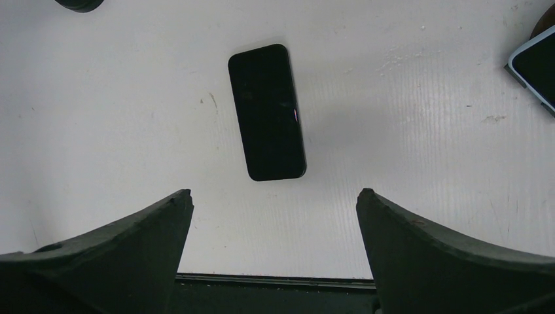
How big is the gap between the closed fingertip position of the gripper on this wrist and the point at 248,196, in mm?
208

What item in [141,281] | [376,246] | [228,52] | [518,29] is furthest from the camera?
[228,52]

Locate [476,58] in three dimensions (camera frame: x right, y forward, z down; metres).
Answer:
(0.191, 0.255, -0.092)

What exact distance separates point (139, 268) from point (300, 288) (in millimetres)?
304

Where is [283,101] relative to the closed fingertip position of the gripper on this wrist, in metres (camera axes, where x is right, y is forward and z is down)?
(0.015, 0.162, -0.081)

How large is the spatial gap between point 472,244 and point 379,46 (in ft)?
0.83

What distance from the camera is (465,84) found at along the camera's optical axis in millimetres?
261

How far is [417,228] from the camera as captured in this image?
88 millimetres

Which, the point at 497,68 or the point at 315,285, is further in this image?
the point at 315,285

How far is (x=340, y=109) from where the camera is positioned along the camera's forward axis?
11.84 inches

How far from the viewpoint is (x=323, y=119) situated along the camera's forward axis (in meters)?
0.31

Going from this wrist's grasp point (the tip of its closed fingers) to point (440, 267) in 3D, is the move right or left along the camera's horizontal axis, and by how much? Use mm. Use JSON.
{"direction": "right", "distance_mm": 46}

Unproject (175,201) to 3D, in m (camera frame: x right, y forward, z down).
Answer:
(-0.042, 0.123, 0.019)

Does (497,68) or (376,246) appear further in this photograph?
(497,68)

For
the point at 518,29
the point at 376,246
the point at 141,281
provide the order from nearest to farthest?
the point at 141,281, the point at 376,246, the point at 518,29

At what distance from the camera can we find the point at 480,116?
0.26 m

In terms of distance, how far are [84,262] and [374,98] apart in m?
0.28

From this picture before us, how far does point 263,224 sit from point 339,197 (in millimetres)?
103

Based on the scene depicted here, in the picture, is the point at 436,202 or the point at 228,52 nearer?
the point at 436,202

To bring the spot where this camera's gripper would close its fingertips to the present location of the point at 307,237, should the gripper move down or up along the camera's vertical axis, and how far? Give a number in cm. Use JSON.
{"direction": "down", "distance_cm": 7.9}

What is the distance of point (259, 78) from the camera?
316mm

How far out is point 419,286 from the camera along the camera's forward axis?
8.3 centimetres

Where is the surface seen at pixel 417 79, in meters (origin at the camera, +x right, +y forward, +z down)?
(0.144, 0.273, -0.077)

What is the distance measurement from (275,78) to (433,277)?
26.7cm

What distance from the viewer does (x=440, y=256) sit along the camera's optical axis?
7.2 centimetres

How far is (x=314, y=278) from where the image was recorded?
34.5 cm

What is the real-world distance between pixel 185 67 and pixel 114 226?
29.7 centimetres
